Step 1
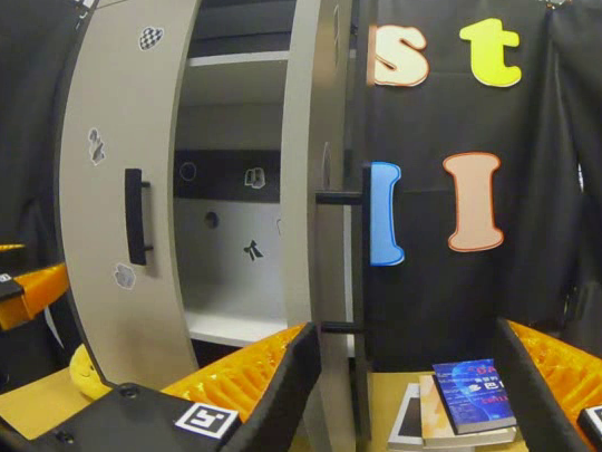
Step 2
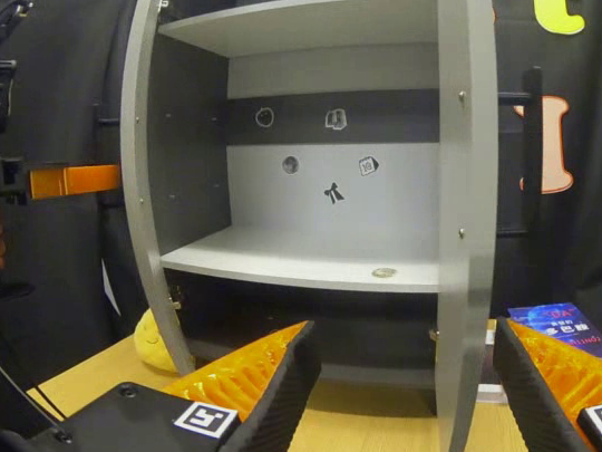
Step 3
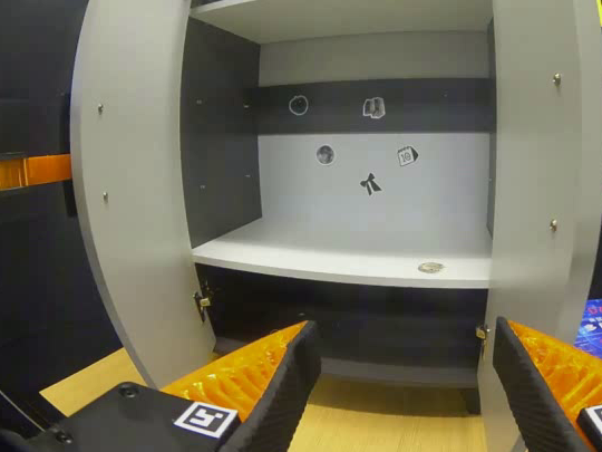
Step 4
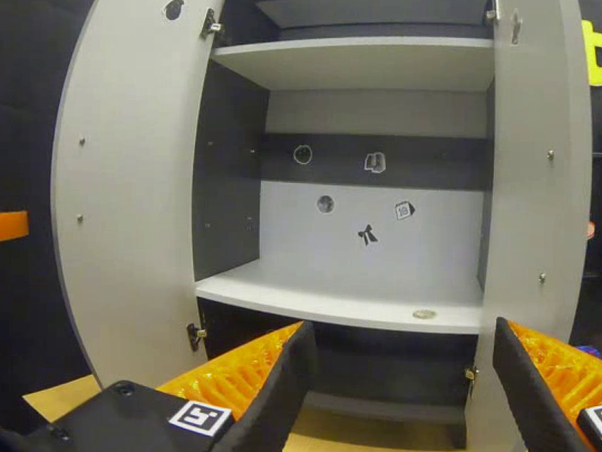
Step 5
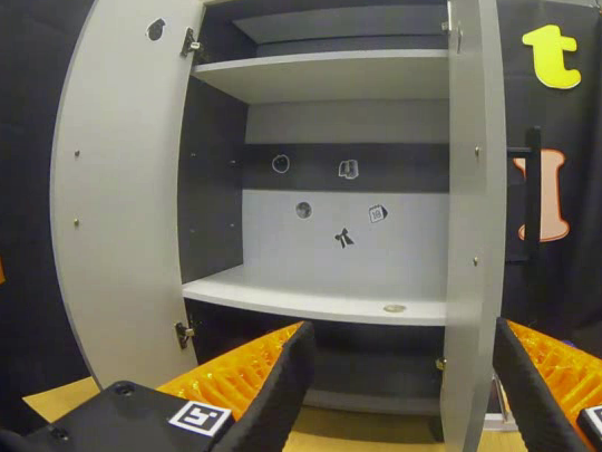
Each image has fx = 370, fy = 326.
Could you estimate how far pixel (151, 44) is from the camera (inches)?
~18.5 inches.
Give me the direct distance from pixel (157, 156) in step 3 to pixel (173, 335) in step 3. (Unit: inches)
~11.9 inches.
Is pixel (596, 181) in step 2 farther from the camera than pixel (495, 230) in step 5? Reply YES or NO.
YES.
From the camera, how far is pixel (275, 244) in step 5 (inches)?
~32.0 inches.
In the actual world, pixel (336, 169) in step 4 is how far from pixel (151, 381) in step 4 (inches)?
~22.7 inches.
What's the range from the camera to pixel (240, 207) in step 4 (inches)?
~28.1 inches.
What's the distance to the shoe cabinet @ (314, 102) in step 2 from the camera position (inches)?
~26.5 inches.
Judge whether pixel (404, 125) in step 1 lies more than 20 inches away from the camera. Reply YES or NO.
YES.
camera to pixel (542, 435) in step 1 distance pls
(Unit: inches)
~2.7 inches.
